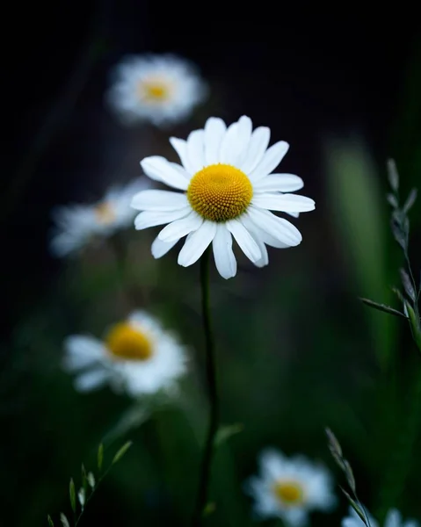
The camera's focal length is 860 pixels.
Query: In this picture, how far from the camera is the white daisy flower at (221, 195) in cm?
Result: 21.0 cm
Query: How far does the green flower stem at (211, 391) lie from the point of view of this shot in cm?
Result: 21.2 cm
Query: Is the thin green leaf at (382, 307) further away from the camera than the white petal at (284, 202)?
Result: No
